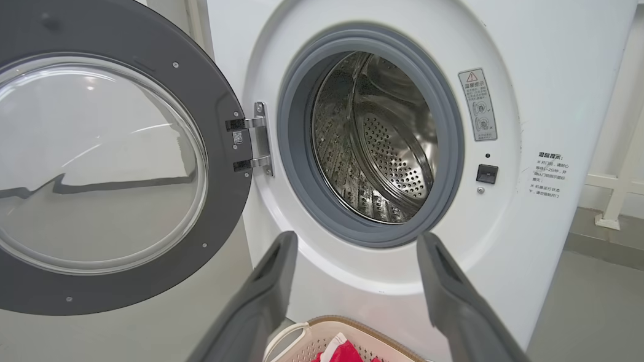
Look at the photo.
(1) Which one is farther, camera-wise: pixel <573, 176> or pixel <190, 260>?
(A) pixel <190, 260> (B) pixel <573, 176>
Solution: A
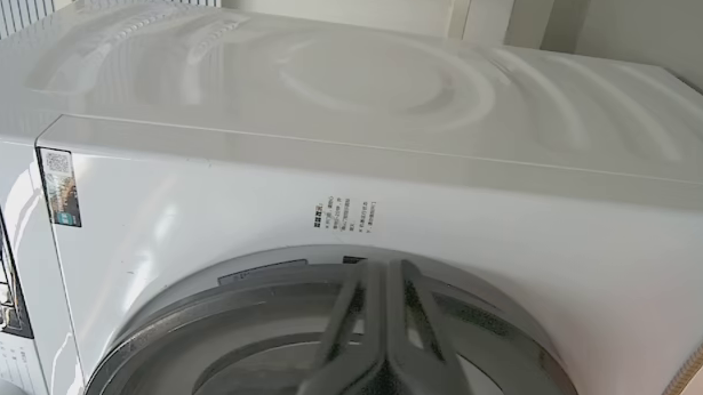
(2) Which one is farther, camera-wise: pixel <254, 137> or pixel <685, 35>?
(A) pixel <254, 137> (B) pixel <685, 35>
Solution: B
